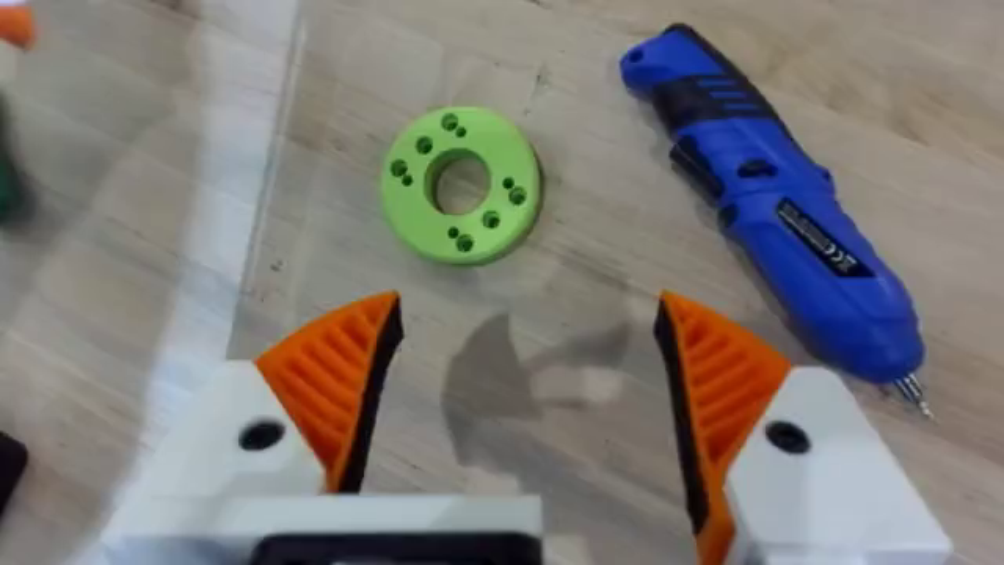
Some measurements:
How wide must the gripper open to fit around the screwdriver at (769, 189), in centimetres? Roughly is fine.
About 5 cm.

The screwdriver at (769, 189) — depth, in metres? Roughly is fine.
About 0.27 m.

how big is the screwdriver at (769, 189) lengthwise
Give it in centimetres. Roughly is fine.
About 23 cm.

